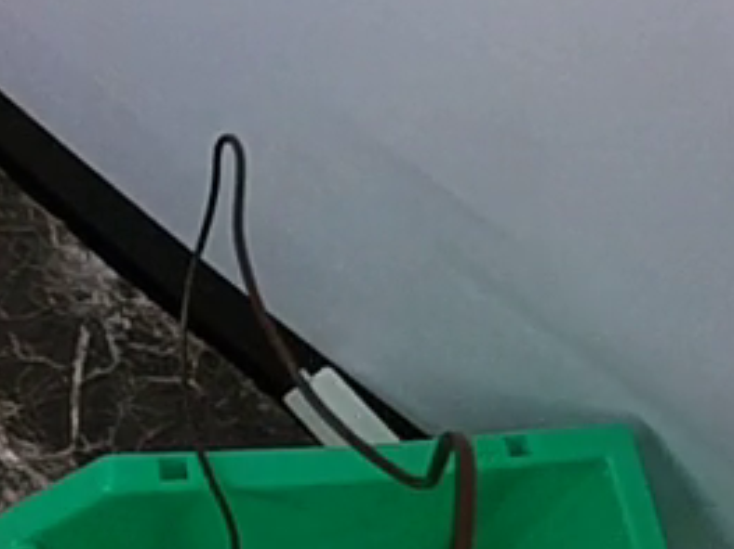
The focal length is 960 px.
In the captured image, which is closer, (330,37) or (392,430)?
(330,37)

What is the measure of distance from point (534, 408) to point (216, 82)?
5.81 inches

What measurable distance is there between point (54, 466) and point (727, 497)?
0.694 feet

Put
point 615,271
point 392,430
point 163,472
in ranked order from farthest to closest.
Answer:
1. point 392,430
2. point 615,271
3. point 163,472

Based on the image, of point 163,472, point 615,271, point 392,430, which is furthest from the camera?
point 392,430

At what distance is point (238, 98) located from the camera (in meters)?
0.302

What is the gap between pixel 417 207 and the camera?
283mm

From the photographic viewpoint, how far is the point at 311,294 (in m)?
0.342

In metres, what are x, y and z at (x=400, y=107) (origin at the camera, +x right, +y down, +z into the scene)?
(0.009, -0.046, 0.262)

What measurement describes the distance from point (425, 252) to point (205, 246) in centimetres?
10.8

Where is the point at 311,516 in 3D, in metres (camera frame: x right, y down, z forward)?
(-0.015, 0.063, 0.242)

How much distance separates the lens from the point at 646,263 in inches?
9.55

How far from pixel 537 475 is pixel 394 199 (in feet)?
0.302

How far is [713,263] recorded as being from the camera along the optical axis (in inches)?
9.05

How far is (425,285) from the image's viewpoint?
302 mm

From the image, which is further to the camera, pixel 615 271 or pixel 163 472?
pixel 615 271

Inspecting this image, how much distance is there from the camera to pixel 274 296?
357mm

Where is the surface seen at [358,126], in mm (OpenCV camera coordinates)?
(-3, -43, 277)

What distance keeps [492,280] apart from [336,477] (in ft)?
0.273

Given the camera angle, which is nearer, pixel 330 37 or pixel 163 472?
pixel 163 472

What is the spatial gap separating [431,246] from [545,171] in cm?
5.5

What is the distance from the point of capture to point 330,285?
1.088 feet

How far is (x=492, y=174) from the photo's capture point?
25.7 cm
